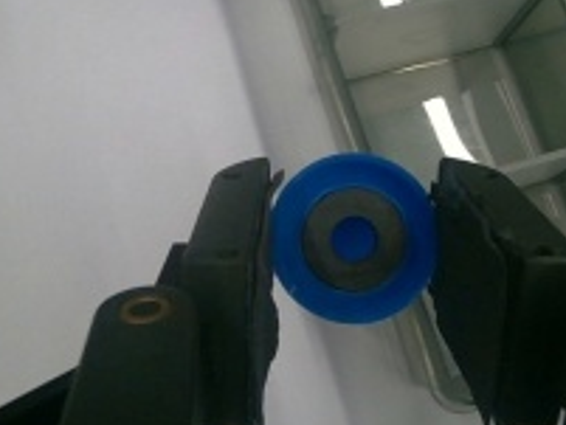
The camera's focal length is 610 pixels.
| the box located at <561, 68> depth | 16.8 centimeters |
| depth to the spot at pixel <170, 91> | 19.2 centimeters |
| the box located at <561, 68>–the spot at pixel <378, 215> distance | 11.1 centimeters |
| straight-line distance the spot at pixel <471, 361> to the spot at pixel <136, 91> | 14.4 centimeters |
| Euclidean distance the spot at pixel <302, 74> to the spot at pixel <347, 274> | 11.8 centimeters |
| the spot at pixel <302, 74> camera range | 19.6 centimeters |
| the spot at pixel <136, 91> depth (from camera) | 19.2 centimeters |
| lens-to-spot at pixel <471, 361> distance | 8.1 centimeters |
